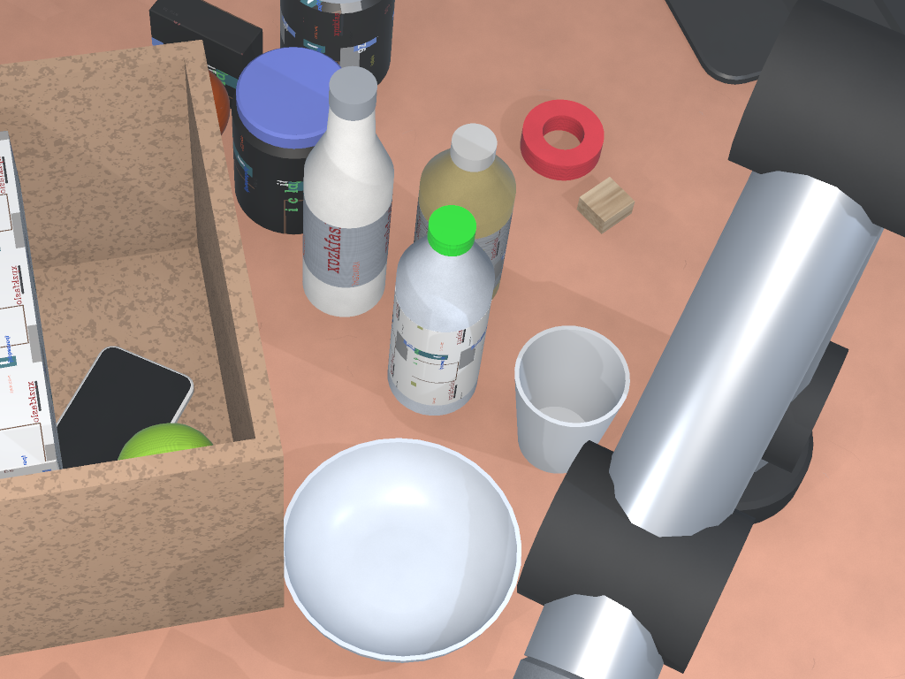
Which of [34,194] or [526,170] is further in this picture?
[526,170]

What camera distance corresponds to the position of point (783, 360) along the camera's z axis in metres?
0.946

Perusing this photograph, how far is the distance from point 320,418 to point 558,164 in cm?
27.1

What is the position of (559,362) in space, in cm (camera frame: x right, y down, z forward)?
(7.3, 1.5, 132.5)

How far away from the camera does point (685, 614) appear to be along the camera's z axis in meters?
0.971

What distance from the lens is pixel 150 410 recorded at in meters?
1.333

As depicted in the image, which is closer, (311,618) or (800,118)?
(800,118)

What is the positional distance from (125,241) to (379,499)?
0.266 m

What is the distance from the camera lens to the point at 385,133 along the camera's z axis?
1.480 m

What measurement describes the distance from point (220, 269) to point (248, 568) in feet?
0.621

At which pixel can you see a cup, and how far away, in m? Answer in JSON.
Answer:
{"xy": [567, 392], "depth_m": 1.352}

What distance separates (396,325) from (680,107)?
352mm

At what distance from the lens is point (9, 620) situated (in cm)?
120.3

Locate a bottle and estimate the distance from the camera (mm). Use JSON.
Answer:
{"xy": [440, 316], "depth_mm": 1244}

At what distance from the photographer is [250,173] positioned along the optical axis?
137.4 centimetres

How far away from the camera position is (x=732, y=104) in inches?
59.76

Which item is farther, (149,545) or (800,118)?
(149,545)

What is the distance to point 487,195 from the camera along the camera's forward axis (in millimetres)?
1297

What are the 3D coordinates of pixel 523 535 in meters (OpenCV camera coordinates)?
(0.048, 0.133, 1.319)
